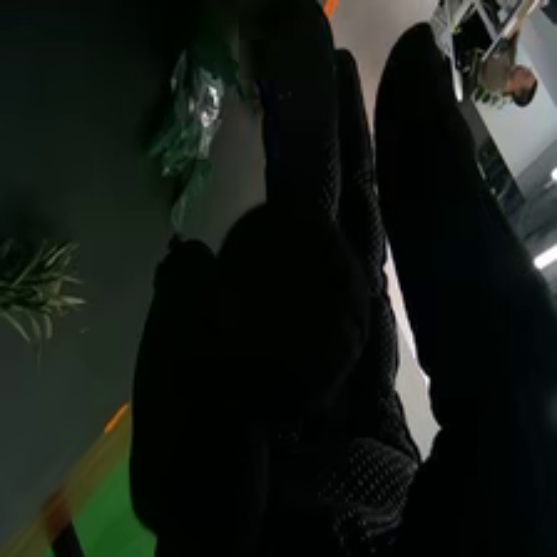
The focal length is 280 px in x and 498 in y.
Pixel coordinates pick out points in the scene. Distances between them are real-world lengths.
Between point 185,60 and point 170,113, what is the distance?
0.013 m

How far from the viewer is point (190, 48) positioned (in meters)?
0.098

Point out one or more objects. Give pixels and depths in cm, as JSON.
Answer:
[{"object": "spiky green sprig", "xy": [41, 284], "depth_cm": 10.4}]

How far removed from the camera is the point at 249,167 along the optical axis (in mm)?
180

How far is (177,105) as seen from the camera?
0.340 feet

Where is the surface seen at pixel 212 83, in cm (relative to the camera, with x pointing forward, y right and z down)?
(11.1, -2.7, -4.3)

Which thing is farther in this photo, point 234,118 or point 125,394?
point 125,394

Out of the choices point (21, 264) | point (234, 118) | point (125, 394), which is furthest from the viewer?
point (125, 394)

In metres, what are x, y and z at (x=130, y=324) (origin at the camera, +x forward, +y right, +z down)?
(0.174, -0.094, 0.017)

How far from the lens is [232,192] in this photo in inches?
7.12

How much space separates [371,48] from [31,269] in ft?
0.787

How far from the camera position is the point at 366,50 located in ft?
0.770

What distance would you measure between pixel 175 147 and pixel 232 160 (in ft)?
0.172

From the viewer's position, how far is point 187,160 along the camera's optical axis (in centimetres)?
12.3

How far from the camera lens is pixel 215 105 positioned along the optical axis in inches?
4.62

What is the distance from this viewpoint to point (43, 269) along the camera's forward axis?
0.102 metres

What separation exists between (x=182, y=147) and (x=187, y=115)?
10mm

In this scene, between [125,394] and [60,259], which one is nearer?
[60,259]
